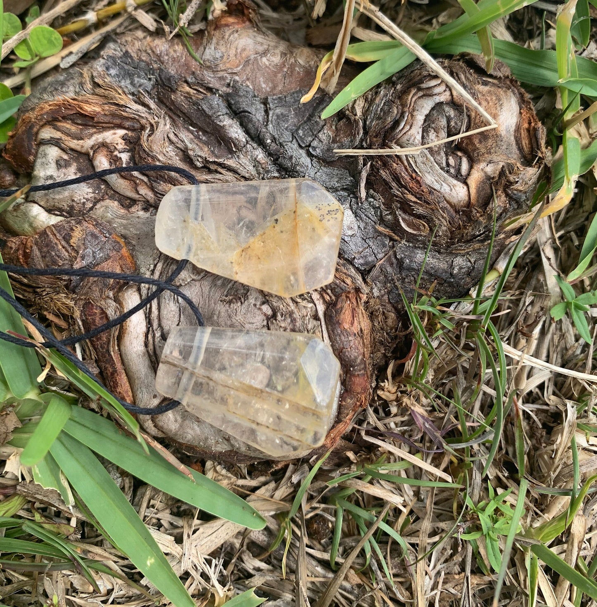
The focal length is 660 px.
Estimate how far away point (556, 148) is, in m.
0.17
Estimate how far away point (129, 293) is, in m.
0.16
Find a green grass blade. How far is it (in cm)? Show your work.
Pixel: (159, 469)
Edges: (70, 420), (262, 525)
Apparent span = sqrt((262 - 70)**2 + (525 - 420)**2) = 219 px
True span ~ 5.5 cm
Distance = focal length * true span / apparent span = 660 * 5.5 / 219 = 16.6 cm
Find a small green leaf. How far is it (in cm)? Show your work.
Pixel: (370, 79)
Edges: (322, 114), (409, 51)
Apparent span = sqrt((409 - 322)**2 + (114 - 51)**2) = 107 px
True span ~ 2.6 cm
Distance = focal length * true span / apparent span = 660 * 2.6 / 107 = 16.0 cm
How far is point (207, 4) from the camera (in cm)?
16.7
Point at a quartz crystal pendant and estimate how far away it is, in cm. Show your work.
Pixel: (255, 232)
Edges: (157, 219), (339, 243)
Apparent span = sqrt((339 - 157)**2 + (243 - 219)**2) = 184 px
True span ~ 4.4 cm
Distance = focal length * true span / apparent span = 660 * 4.4 / 184 = 15.8 cm
